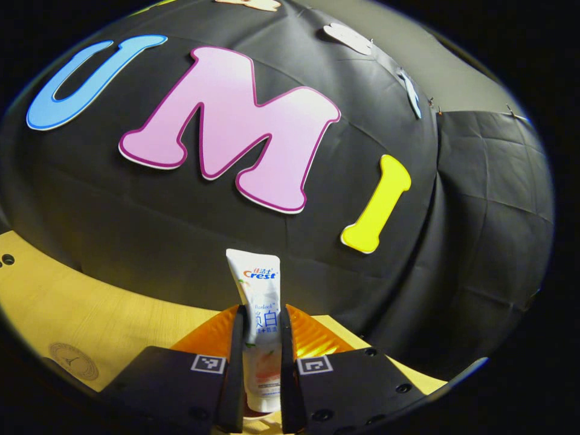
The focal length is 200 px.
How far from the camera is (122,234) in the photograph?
24.8cm

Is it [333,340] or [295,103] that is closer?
[333,340]

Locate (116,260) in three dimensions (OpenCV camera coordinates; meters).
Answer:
(-0.336, 0.096, 0.257)

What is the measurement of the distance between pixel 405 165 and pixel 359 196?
24.3 centimetres

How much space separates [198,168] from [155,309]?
364 mm

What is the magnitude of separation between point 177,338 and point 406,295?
791 mm

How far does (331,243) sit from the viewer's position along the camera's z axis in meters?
0.459

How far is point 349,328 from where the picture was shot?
657 mm

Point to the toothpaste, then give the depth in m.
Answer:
(260, 301), 0.118 m

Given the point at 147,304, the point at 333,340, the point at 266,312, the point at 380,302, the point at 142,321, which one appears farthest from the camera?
the point at 380,302

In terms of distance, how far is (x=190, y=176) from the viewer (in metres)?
0.273

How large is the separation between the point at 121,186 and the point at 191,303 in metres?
0.335

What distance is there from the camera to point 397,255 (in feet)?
2.011

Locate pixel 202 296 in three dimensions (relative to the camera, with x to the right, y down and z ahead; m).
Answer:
(-0.195, 0.205, 0.373)

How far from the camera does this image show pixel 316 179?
0.385m

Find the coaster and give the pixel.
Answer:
[72, 360]

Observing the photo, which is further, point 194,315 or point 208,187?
point 194,315

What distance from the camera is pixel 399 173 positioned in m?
0.496

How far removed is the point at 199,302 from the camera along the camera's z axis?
379mm
